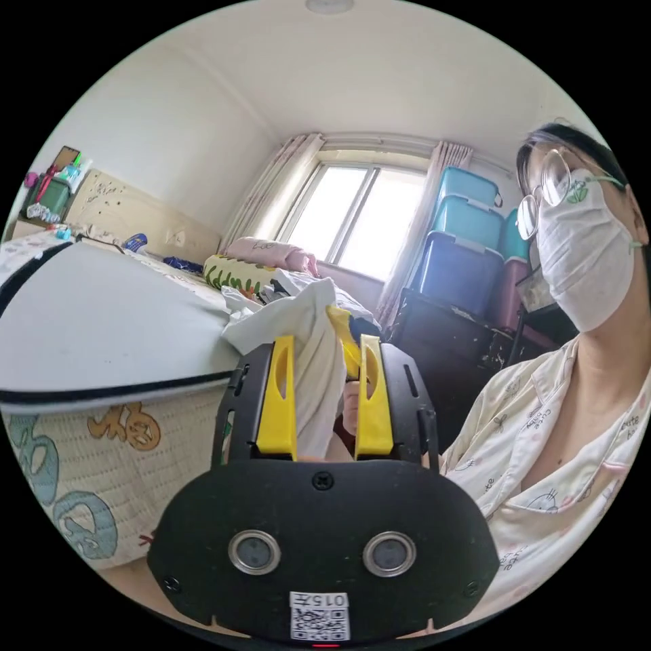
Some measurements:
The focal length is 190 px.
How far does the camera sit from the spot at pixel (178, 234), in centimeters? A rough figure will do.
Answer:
Estimated at 247 centimeters.
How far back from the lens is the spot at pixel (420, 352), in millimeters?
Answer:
1277 millimeters from the camera.
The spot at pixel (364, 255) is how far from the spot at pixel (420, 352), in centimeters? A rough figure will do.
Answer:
approx 190 centimeters
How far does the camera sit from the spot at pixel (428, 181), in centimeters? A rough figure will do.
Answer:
Looks like 196 centimeters.
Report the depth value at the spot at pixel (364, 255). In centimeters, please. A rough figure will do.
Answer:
About 267 centimeters.
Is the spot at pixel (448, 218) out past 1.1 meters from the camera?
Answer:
Yep
